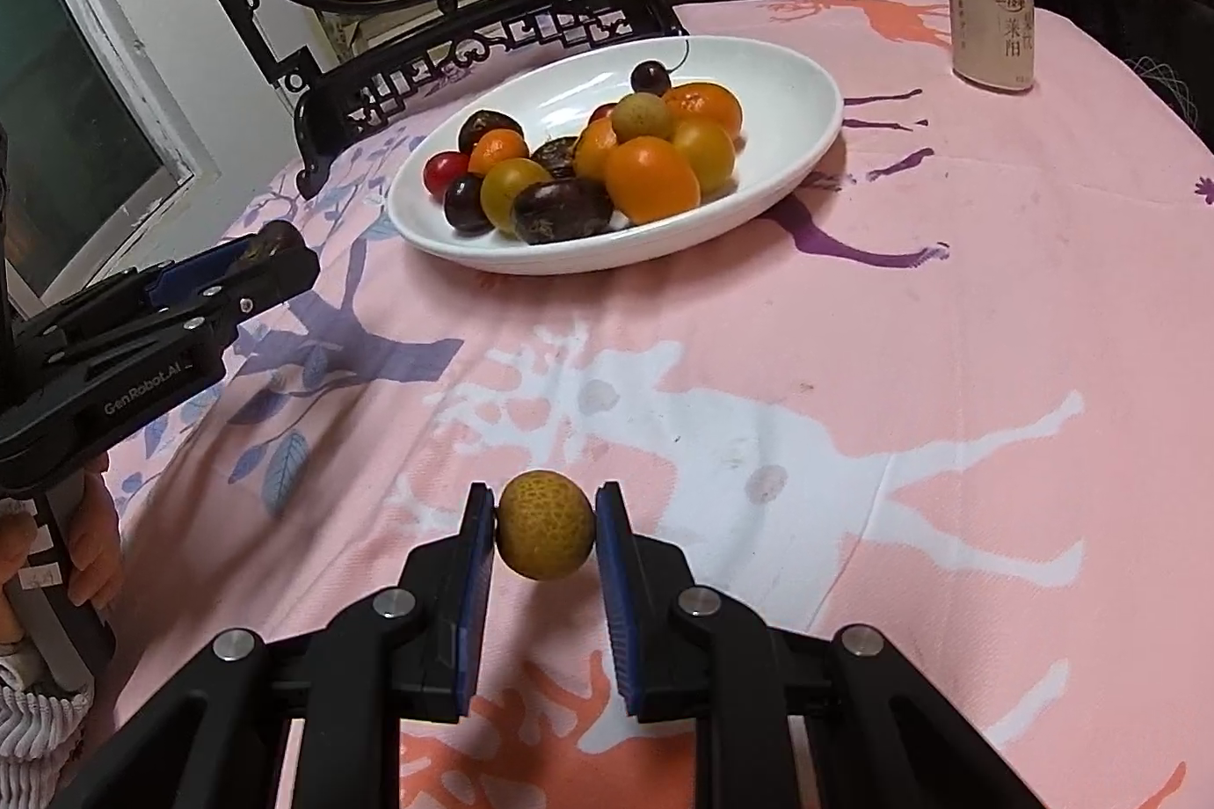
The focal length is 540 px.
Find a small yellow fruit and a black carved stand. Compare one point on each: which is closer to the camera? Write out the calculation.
Small yellow fruit: pixel (543, 509), depth ≈ 11.4 cm
Black carved stand: pixel (607, 1), depth ≈ 41.6 cm
Compare the depths: 11.4 < 41.6
Closer: small yellow fruit
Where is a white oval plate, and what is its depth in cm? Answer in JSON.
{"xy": [792, 104], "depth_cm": 25.0}
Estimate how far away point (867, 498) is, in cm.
12.9
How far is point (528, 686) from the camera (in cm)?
12.8
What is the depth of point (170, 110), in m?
1.00
